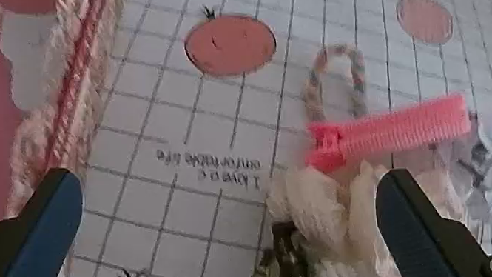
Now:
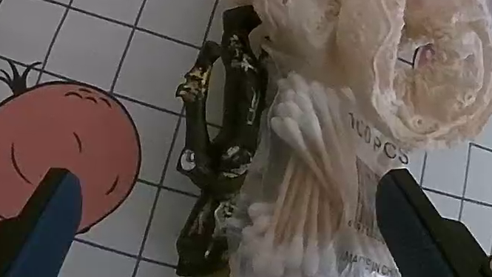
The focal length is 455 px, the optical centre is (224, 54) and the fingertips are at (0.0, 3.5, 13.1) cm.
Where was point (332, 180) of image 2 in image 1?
out of view
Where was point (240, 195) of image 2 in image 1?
out of view
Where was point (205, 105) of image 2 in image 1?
out of view
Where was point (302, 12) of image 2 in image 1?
[325, 222]
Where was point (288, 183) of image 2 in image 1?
out of view
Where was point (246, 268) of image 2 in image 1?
out of view
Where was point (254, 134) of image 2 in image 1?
out of view
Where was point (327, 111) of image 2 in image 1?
out of view
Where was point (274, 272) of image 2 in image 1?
out of view
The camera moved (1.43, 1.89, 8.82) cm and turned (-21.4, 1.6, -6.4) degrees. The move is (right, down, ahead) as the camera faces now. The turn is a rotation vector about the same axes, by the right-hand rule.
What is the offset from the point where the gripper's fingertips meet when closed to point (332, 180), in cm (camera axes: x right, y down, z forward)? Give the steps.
Same point in image 1: out of view, so can't triangulate
Depth by eye: about 13.5 cm
Right of the camera: about 3.3 cm
Down from the camera: about 3.9 cm
Offset = (right, down, depth) - fingertips = (3.3, 3.9, 13.5) - (0.0, 3.5, 13.1) = (3.3, 0.4, 0.4) cm
Would the fingertips close on that exact spot? maybe
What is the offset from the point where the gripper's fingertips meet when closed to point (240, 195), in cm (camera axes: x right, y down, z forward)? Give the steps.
Same point in image 1: out of view, so can't triangulate
Depth by eye: about 14.2 cm
Right of the camera: about 0.5 cm
Down from the camera: about 4.6 cm
Offset = (right, down, depth) - fingertips = (0.5, 4.6, 14.2) - (0.0, 3.5, 13.1) = (0.5, 1.1, 1.1) cm
Would the fingertips close on that exact spot? maybe
